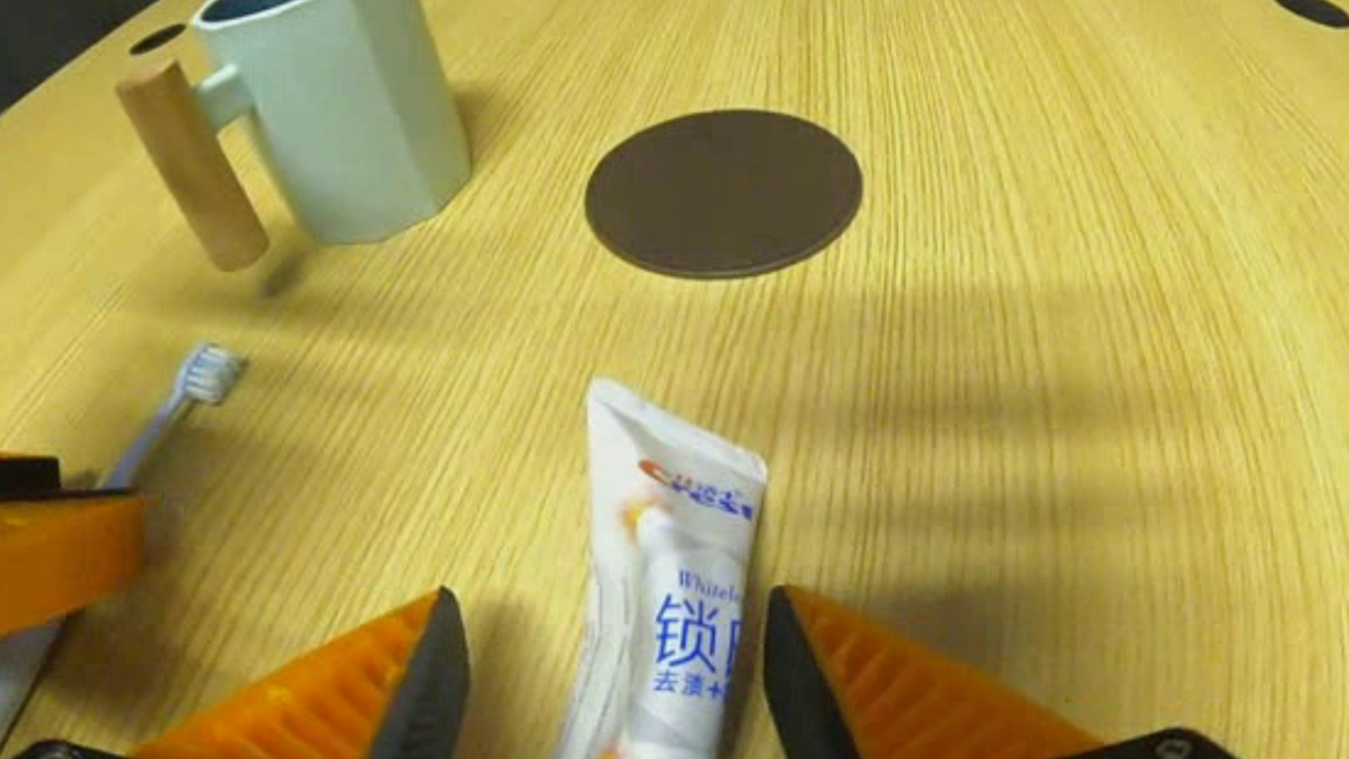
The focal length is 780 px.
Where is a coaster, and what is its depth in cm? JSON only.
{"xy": [721, 194], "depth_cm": 25.3}
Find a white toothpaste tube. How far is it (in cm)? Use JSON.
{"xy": [632, 701], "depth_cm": 11.5}
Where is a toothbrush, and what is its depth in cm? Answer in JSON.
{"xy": [13, 652], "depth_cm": 14.9}
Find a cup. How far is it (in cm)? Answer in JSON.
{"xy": [317, 28], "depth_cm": 21.1}
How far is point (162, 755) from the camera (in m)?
0.076
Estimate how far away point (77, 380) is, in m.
0.251
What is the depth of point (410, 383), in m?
0.218
